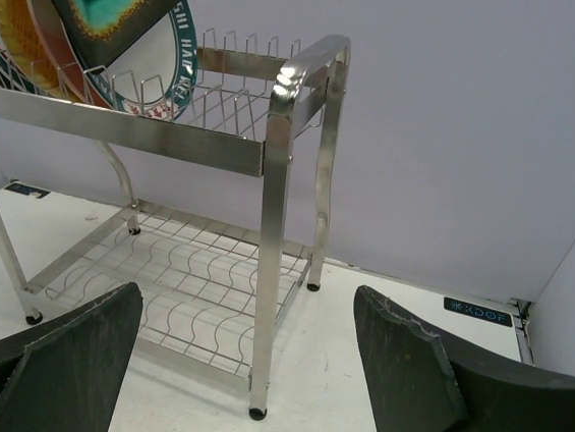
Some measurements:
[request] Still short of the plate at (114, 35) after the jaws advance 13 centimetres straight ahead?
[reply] Yep
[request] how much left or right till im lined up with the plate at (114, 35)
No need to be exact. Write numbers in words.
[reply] Thirteen centimetres to the left
